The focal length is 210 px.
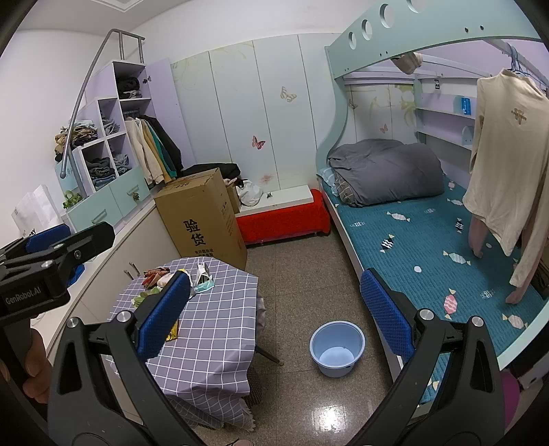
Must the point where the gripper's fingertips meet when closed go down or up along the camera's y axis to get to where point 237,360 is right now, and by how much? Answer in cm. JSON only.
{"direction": "down", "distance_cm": 32.2}

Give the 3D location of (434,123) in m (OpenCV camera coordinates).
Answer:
(1.498, -0.826, 1.449)

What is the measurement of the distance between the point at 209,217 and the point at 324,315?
987 mm

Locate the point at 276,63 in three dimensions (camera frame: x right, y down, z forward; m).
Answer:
(0.006, -1.277, 1.510)

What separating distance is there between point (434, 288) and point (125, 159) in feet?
6.583

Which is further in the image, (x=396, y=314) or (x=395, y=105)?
(x=395, y=105)

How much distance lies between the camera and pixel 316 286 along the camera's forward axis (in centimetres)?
141.7

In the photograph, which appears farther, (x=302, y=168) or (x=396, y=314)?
(x=302, y=168)

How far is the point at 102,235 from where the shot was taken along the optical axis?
102 millimetres

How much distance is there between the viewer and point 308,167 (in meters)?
1.962

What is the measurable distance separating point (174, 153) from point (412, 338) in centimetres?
190.9

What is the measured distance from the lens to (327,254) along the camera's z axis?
1685mm

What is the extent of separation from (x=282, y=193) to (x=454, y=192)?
1552mm

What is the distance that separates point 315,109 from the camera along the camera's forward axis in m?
1.705

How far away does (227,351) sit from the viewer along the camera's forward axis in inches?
16.48

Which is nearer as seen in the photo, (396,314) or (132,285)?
(396,314)

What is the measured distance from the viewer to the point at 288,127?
178.5 centimetres

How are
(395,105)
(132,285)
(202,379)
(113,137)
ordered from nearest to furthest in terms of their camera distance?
(202,379) < (132,285) < (113,137) < (395,105)

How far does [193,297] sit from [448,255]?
115.9cm

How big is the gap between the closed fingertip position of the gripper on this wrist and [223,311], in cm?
50.1

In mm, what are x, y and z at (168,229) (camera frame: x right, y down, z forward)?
(-786, 130, 1412)

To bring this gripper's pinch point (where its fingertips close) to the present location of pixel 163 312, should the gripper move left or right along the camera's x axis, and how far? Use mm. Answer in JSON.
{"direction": "left", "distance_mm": 51}

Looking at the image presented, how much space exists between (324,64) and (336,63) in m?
0.224

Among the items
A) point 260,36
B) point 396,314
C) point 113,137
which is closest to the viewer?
point 396,314

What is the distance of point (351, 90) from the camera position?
160.3 cm

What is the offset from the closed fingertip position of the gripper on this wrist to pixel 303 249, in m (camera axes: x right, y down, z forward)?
(0.237, 0.295, 1.678)

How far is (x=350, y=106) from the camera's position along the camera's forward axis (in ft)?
5.496
